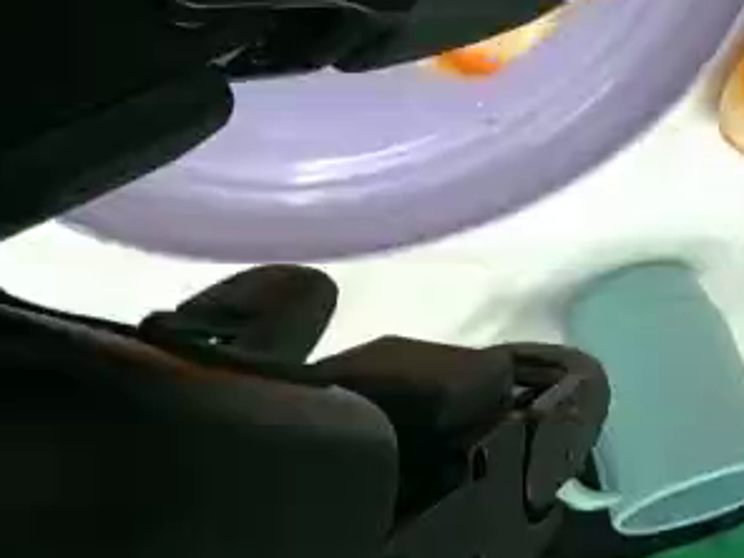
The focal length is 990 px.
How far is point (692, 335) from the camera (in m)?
0.40
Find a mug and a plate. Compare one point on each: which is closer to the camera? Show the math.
Mug: at (694, 446), depth ≈ 37.6 cm
Plate: at (330, 164), depth ≈ 28.9 cm
Depths: 28.9 < 37.6
Closer to the camera: plate
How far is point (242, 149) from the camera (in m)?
0.28
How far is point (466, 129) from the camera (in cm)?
29.3
